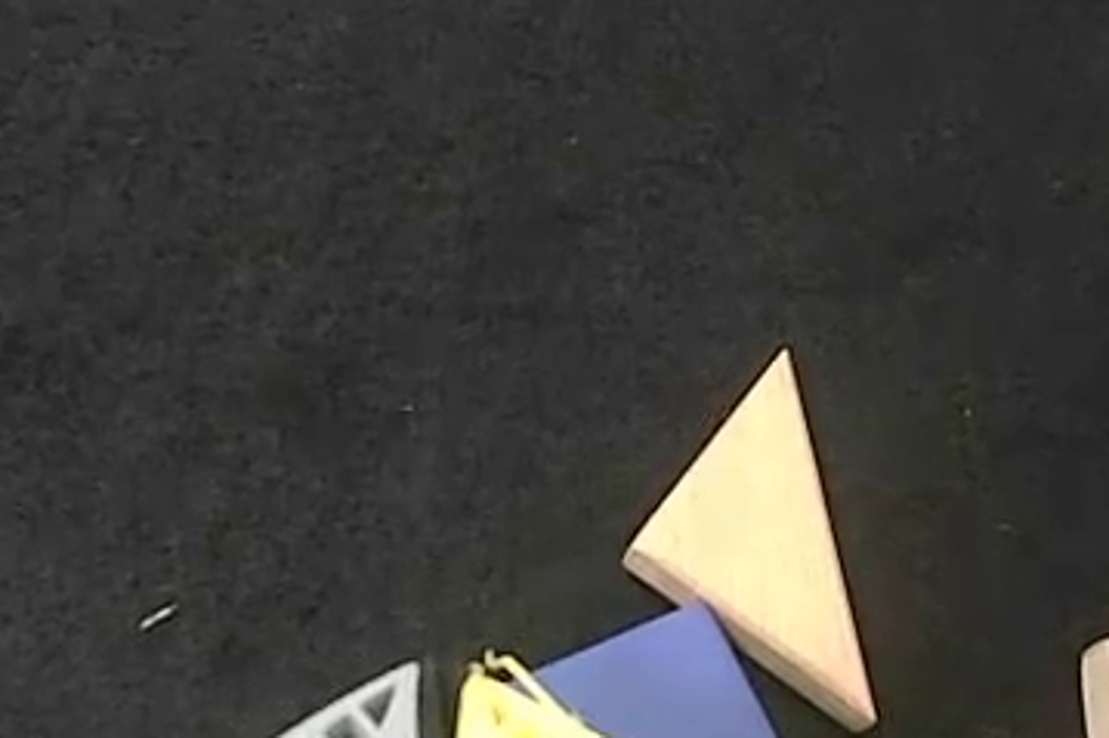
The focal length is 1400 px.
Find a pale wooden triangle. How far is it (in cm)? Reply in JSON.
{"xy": [764, 541], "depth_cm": 17.0}
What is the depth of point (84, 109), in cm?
19.5
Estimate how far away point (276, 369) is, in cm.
18.1
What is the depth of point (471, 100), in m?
0.200
